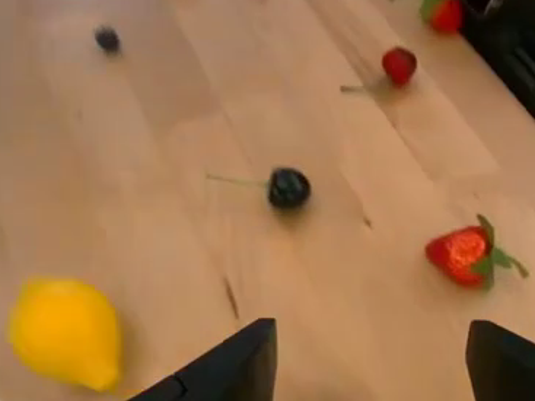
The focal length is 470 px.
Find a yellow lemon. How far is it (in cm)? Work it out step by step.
Pixel: (64, 336)
Endpoints: (56, 378), (82, 283)
Apparent size = sqrt((82 - 56)^2 + (378 - 283)^2) = 98 px
Physical size ≈ 4.1 cm
Depth = focal length * physical size / apparent size = 470 * 4.1 / 98 = 19.7 cm
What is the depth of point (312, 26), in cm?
34.3
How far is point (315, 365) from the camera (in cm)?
23.4
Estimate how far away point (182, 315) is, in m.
0.24
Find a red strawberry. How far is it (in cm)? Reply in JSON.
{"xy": [464, 252], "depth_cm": 24.5}
